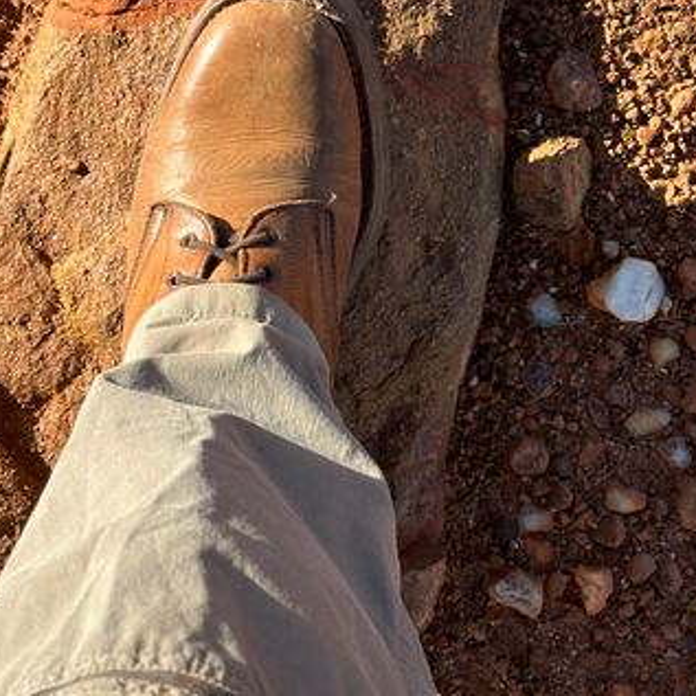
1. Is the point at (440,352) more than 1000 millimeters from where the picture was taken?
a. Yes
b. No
b
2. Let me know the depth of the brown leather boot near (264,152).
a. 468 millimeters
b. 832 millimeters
b
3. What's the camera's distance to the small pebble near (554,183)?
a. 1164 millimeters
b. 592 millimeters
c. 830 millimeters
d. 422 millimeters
c
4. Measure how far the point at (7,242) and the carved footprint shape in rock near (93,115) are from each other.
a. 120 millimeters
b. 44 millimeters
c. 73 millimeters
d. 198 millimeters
c
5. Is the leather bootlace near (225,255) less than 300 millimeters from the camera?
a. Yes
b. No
b
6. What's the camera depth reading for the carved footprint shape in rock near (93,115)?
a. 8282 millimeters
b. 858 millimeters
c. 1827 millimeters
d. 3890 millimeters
b
